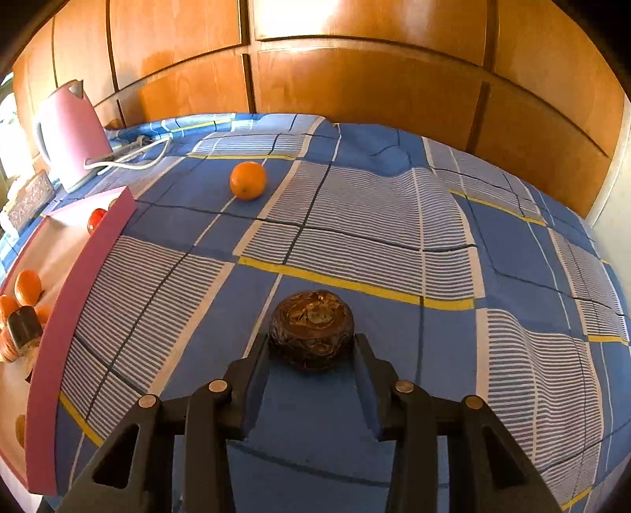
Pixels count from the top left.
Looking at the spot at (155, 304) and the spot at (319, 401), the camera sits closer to the spot at (319, 401).
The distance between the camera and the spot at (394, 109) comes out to 30.5 cm.
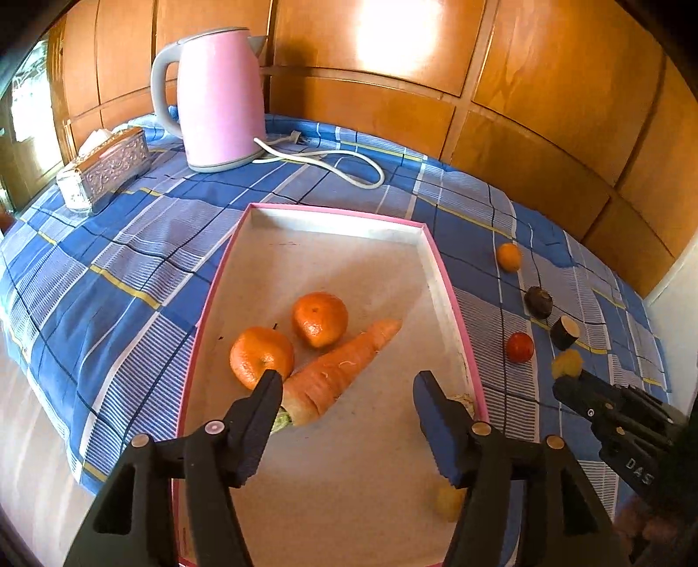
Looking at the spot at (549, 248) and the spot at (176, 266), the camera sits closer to the spot at (176, 266).
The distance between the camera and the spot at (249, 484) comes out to 13.0 cm.
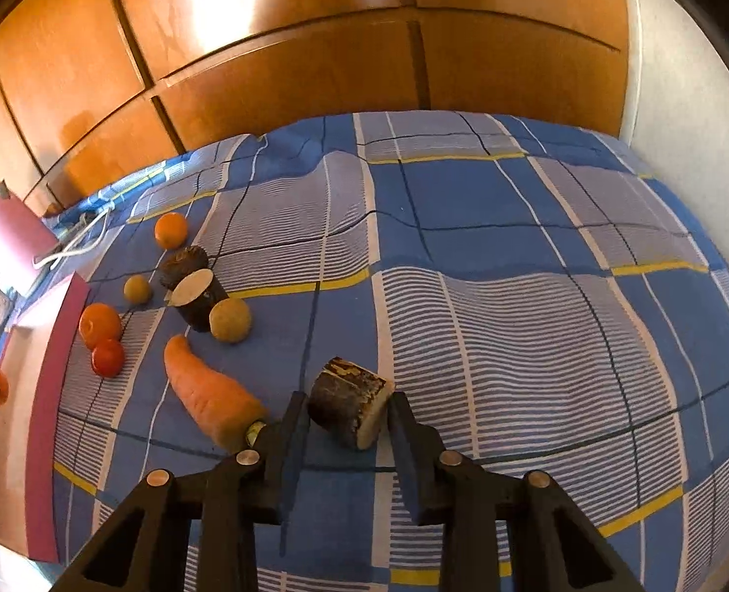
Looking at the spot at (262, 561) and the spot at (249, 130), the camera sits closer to the spot at (262, 561).
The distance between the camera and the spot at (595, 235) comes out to 18.8 cm.
